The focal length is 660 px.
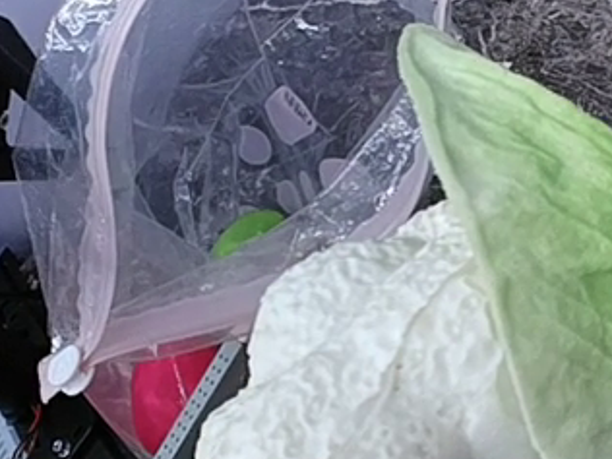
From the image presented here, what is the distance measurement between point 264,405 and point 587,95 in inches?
14.40

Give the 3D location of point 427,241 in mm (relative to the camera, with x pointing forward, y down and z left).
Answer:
(89, 2, -16)

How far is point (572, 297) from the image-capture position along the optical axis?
0.073m

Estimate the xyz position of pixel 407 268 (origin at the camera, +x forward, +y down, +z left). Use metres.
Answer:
(0.085, 0.005, -0.013)

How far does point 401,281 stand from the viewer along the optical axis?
8.3 centimetres

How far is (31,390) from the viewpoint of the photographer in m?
0.474

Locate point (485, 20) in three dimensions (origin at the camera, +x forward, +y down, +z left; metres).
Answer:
(0.466, -0.158, -0.130)

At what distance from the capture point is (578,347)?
0.071 metres

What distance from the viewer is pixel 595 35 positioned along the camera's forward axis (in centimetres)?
40.3

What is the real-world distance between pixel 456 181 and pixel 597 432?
35 millimetres

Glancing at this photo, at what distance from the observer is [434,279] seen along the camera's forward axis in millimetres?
79

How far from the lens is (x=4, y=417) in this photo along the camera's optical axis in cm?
49.7

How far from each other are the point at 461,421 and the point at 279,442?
2.1 centimetres

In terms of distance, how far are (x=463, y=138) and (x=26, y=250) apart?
65.5 centimetres

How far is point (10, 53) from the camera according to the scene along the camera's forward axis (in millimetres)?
222

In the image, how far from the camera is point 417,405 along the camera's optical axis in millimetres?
71

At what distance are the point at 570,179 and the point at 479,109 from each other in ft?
0.054
